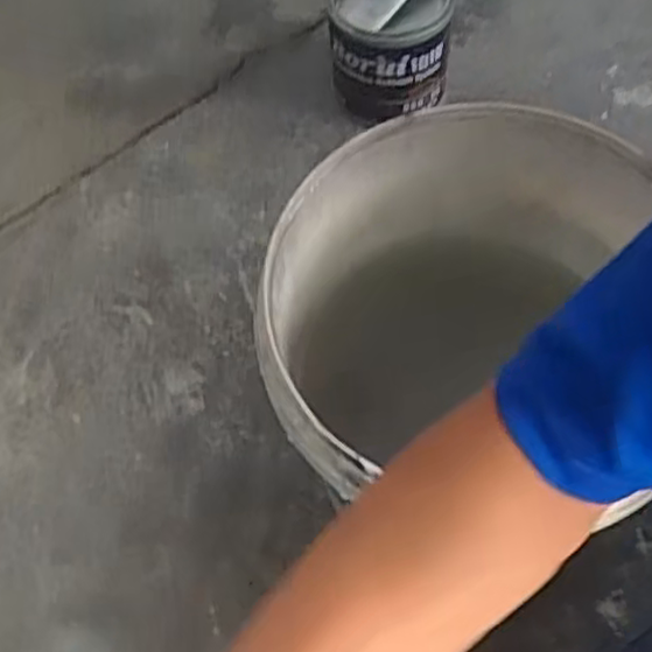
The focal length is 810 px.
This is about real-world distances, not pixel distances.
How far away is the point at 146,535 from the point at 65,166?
583 millimetres

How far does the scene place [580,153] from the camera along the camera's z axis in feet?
2.029

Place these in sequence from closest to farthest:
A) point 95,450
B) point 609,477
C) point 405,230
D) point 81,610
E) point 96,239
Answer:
point 609,477, point 405,230, point 81,610, point 95,450, point 96,239

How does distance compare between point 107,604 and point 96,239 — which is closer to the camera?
point 107,604

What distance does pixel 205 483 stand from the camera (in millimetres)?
848

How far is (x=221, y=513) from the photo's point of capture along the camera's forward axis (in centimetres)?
83.4

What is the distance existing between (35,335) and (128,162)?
10.13 inches

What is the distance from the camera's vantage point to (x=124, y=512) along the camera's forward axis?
83.8cm

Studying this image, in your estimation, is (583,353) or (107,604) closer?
(583,353)

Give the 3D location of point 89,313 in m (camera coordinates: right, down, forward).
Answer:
(-0.269, -0.015, 0.925)

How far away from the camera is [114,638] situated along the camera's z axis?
0.771 m

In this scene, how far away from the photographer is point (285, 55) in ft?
3.688

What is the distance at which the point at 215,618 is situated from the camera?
77.9cm

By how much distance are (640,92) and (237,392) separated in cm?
66.6

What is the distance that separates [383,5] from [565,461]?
772 mm

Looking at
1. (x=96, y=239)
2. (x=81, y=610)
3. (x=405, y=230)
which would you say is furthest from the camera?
(x=96, y=239)

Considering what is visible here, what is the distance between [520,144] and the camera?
1.957 feet

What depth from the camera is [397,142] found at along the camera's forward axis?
613mm

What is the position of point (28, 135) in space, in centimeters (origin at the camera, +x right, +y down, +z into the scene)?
(-40.0, -25.6, 109.1)

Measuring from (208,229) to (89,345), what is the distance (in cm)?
20.1

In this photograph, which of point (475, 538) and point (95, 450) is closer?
point (475, 538)

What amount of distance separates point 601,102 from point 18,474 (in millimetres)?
846

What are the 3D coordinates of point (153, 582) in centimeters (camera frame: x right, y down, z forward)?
(-16.9, 25.2, 80.1)
